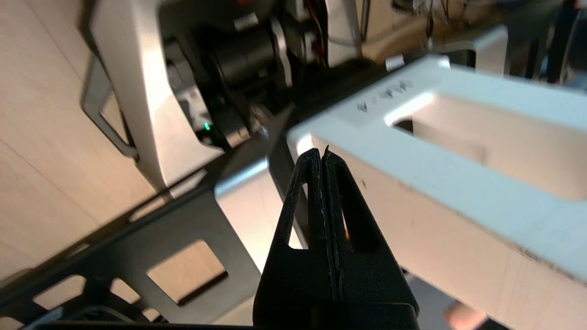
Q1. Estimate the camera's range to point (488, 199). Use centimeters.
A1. About 16.6 cm.

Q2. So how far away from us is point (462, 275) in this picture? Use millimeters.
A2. About 187 mm from the camera.

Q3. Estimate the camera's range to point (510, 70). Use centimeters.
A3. It's roughly 37.4 cm from the lens.

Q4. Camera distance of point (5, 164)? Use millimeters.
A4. 654 mm, roughly.

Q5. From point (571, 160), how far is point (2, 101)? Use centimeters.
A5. About 86.7 cm, straight-line.

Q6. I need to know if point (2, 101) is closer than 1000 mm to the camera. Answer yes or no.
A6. Yes.

